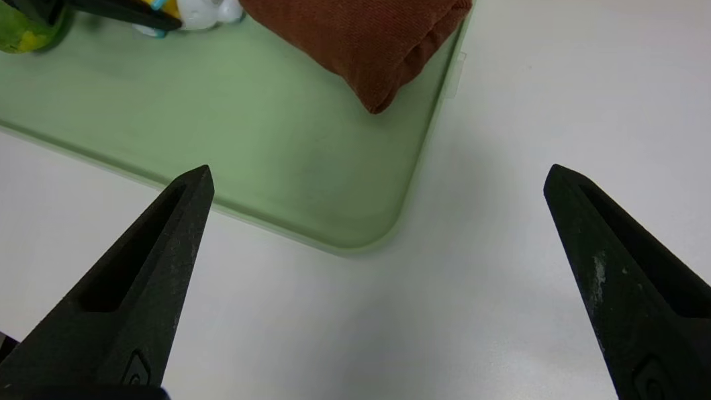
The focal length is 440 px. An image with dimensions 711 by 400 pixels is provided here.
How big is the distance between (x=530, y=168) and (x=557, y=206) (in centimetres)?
15.1

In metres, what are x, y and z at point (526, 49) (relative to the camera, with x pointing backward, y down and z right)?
(-0.261, -0.090, 0.102)

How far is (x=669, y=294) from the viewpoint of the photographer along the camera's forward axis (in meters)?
0.08

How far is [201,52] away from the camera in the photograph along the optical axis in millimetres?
309

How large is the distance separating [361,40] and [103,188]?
8.71 inches

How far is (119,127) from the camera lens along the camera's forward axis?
12.39 inches

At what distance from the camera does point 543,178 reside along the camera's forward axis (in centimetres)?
24.8

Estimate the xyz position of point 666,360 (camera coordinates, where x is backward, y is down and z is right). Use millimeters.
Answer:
(-69, 25, 48)

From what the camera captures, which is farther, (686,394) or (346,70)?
(346,70)

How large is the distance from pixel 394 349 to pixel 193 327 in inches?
5.17

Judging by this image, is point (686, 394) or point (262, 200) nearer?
point (686, 394)

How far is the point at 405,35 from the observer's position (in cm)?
21.7

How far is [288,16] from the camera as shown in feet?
0.80

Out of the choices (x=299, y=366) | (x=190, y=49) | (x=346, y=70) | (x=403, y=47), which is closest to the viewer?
(x=403, y=47)

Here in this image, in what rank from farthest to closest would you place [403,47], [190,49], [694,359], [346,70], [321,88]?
1. [190,49]
2. [321,88]
3. [346,70]
4. [403,47]
5. [694,359]

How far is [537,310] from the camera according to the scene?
238 mm

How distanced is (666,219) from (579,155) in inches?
2.11

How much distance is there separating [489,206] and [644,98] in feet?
0.34

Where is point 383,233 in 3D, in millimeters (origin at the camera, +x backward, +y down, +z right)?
(-261, 20, 16)

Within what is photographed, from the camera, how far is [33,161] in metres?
0.33

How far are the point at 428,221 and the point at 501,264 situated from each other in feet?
0.15

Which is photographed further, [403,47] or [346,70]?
[346,70]

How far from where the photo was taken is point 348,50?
8.99 inches
